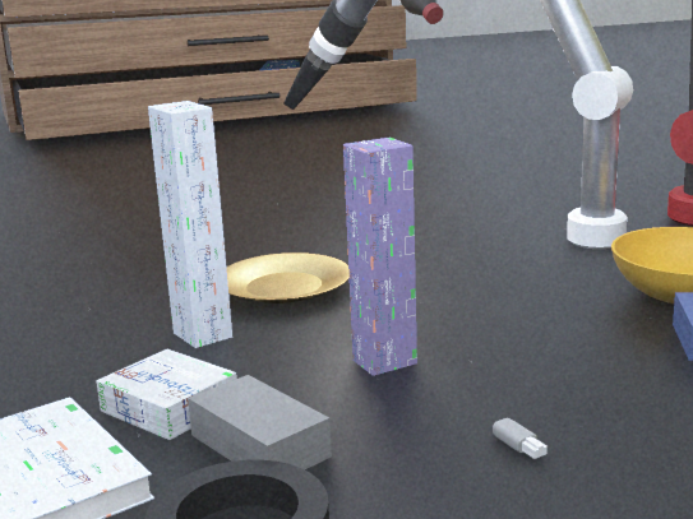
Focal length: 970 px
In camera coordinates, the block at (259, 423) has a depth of 69.8 centimeters.
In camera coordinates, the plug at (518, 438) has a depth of 69.8 centimeters.
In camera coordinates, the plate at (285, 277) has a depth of 106.7 centimeters.
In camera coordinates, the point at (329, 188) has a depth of 143.4 centimeters.
